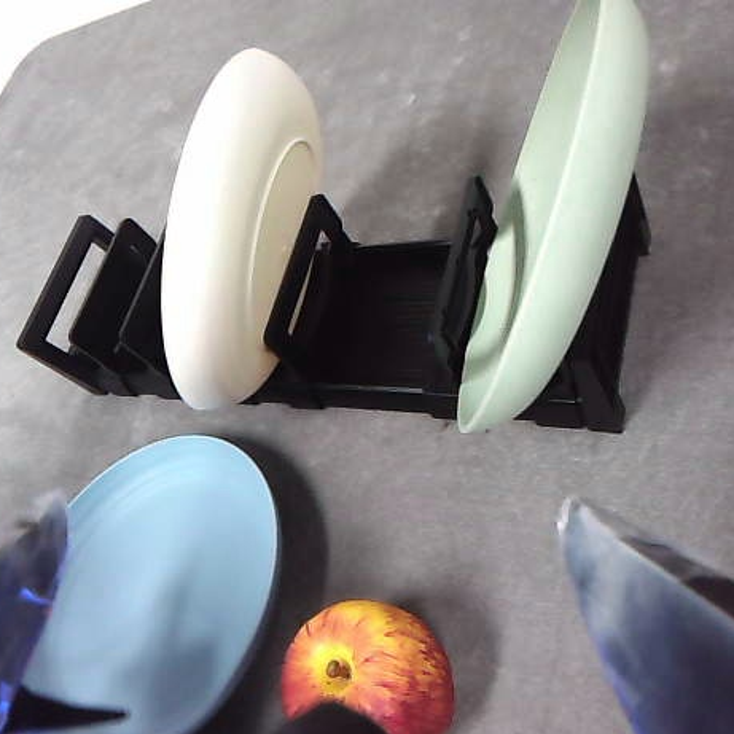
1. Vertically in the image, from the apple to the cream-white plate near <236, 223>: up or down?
up
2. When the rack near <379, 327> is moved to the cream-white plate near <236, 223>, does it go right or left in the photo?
left
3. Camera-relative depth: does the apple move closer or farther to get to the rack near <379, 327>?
farther
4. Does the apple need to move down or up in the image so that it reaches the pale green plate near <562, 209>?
up
